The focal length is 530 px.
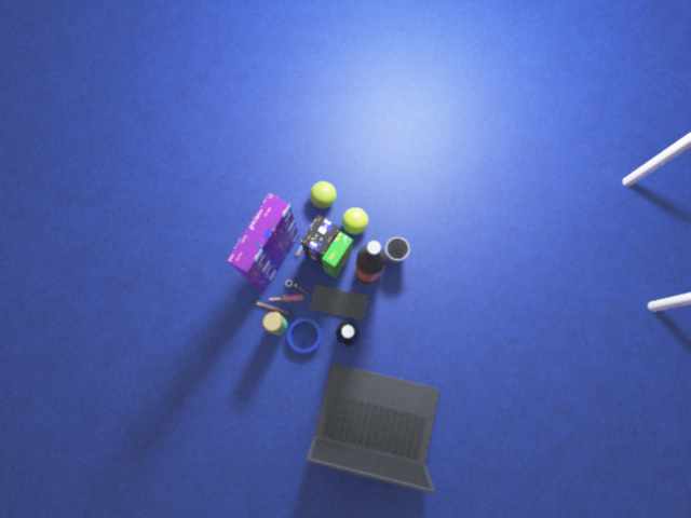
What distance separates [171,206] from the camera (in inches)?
61.95

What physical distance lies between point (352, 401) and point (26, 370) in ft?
2.99

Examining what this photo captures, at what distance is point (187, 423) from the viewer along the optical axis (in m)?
1.44

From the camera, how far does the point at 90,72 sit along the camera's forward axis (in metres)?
1.67

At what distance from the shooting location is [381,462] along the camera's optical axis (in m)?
1.34

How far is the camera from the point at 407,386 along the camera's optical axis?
1.46 m

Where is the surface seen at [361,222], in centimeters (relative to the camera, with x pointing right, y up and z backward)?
(4.5, 10.3, -150.0)

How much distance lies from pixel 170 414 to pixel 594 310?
1230 millimetres

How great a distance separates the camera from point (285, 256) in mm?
1528

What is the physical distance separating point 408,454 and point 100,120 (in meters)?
1.35

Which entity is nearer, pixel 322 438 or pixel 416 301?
pixel 322 438

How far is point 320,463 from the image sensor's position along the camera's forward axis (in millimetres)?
1237

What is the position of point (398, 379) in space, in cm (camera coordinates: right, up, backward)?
(14.8, -33.3, -146.0)

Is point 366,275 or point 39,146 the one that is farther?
point 39,146

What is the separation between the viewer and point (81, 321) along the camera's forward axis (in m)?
1.50

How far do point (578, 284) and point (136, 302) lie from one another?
4.183ft

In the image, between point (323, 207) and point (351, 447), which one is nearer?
point (351, 447)
